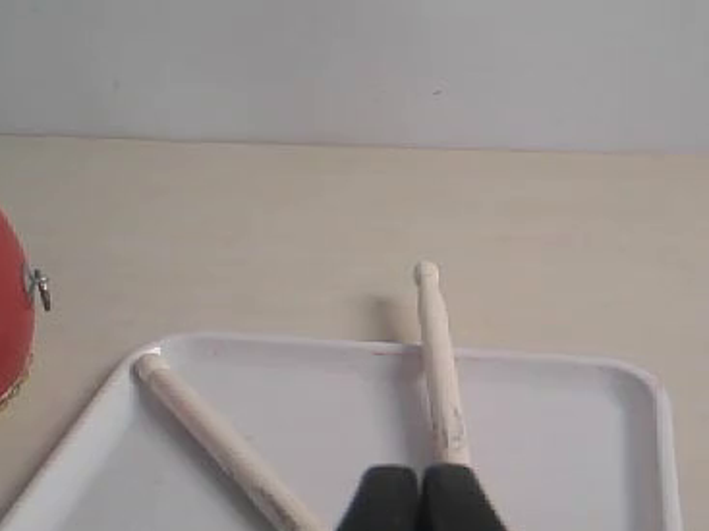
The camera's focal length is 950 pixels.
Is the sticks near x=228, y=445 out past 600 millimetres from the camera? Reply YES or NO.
NO.
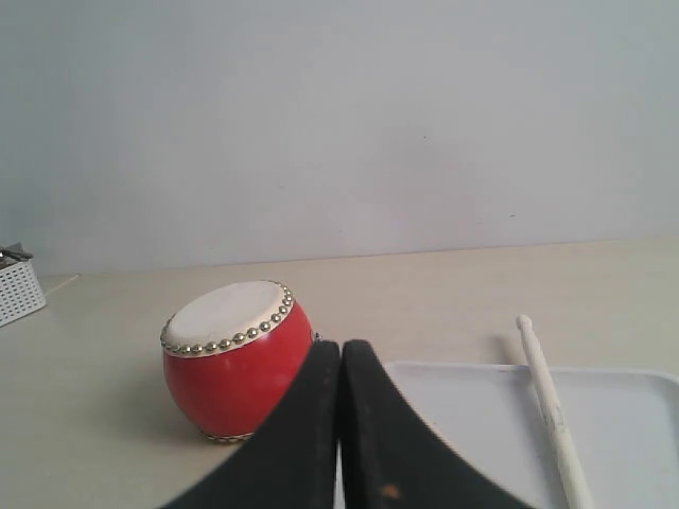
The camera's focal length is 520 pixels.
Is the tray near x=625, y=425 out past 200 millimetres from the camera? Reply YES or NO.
YES.
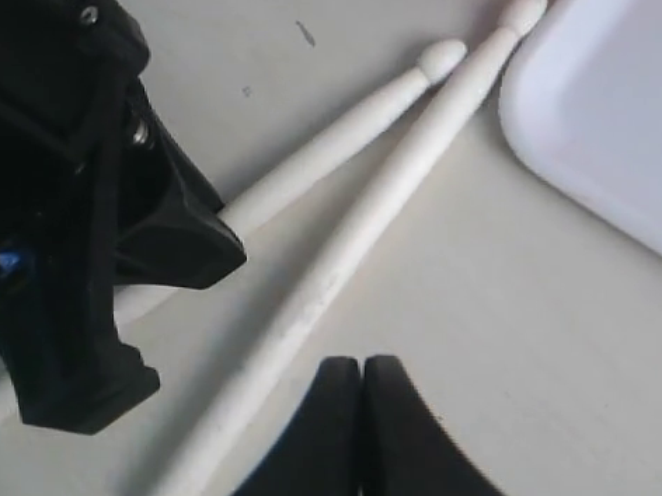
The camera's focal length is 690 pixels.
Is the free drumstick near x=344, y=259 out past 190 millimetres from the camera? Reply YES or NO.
YES.
